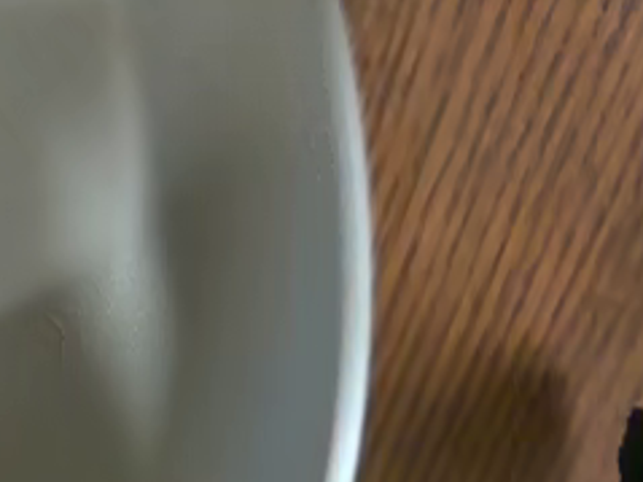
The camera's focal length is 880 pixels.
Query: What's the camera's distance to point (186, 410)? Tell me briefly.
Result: 13.5 cm.
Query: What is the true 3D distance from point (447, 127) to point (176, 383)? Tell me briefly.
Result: Approximately 5.6 cm.
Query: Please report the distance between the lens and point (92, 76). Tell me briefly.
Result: Depth: 12.6 cm.
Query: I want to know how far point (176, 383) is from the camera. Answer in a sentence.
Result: I'd estimate 13.4 cm.
